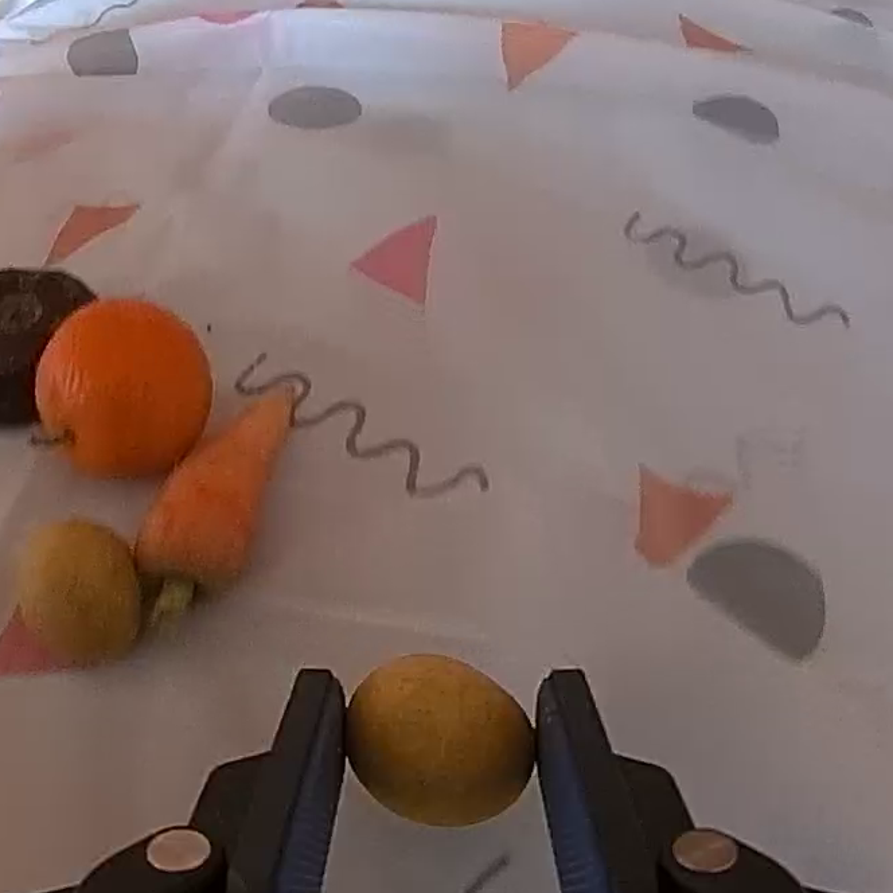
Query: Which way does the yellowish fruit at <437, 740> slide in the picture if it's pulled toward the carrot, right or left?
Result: left
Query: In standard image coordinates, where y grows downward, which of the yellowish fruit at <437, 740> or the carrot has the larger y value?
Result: the yellowish fruit
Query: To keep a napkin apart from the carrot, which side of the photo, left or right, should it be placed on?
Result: right
